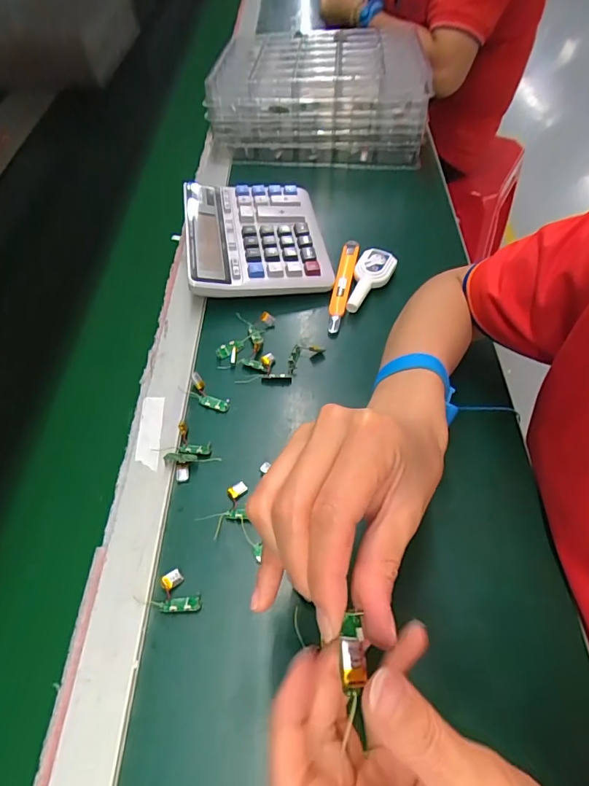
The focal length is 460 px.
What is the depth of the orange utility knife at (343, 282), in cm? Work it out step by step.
Edge pixels: (352, 240), (330, 336)
Real size across the line of sight ≈ 10.9 cm
Size in the image = √((352 - 330)² + (336 - 240)²) = 98 px
Distance = focal length · real size / size in the image = 460 · 10.9 / 98 = 51.2 cm
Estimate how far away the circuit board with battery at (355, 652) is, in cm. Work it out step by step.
Edge pixels: (351, 610), (354, 693)
Real size across the line of sight ≈ 3.1 cm
Size in the image = √((354 - 351)² + (693 - 610)²) = 83 px
Distance = focal length · real size / size in the image = 460 · 3.1 / 83 = 17.2 cm
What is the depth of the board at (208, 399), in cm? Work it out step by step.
Edge pixels: (191, 378), (227, 411)
Real size across the line of sight ≈ 4.6 cm
Size in the image = √((227 - 191)² + (411 - 378)²) = 49 px
Distance = focal length · real size / size in the image = 460 · 4.6 / 49 = 43.2 cm
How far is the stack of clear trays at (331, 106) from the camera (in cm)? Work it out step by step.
Edge pixels: (205, 95), (430, 95)
Real size across the line of sight ≈ 33.6 cm
Size in the image = 430 - 205 = 225 px
Distance = focal length · real size / size in the image = 460 · 33.6 / 225 = 68.7 cm
